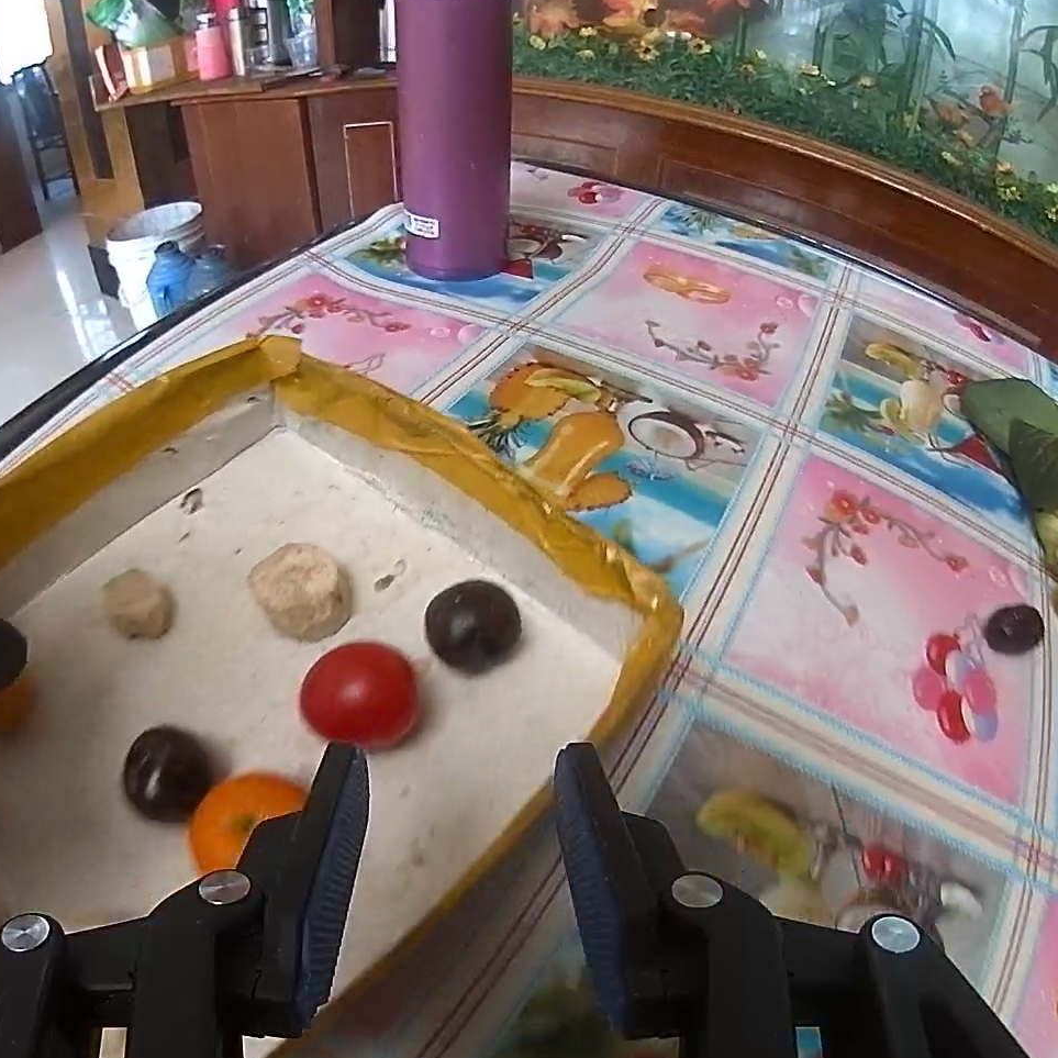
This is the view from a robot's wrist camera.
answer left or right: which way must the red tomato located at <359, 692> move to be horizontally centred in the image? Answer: right
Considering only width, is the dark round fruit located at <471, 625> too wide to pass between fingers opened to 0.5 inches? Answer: yes
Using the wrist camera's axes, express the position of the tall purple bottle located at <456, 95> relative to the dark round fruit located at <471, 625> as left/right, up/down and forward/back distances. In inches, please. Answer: left: 0.2, up: 10.6, forward: 4.0
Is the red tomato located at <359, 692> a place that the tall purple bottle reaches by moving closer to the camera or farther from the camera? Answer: closer
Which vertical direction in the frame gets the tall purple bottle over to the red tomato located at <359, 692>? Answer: down
